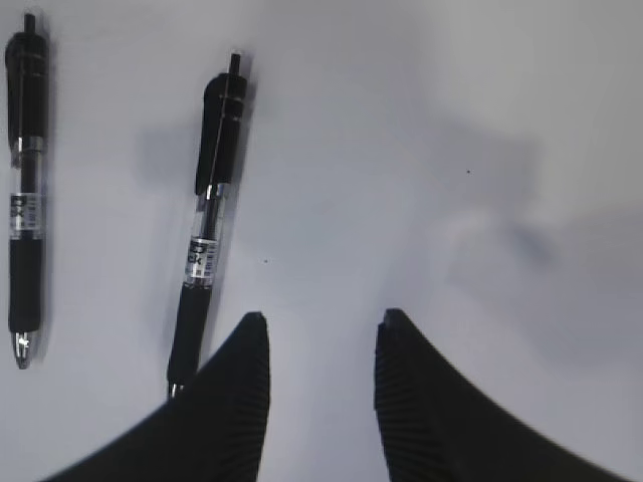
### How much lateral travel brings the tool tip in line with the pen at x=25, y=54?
It's 117 millimetres to the left.

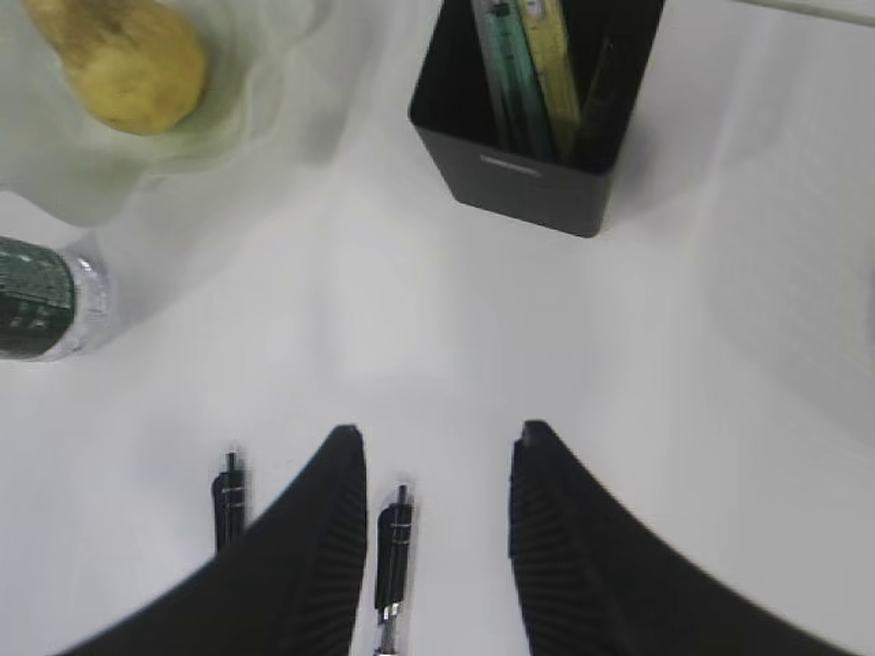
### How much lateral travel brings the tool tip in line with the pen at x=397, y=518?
It's 15 millimetres to the left.

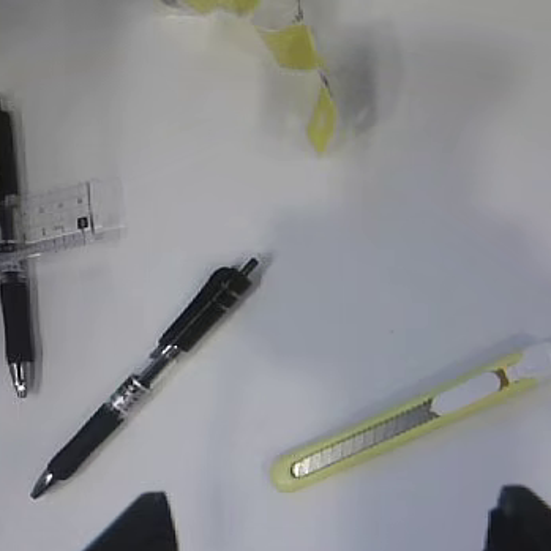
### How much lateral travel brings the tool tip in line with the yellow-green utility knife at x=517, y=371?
It's 77 millimetres to the right.

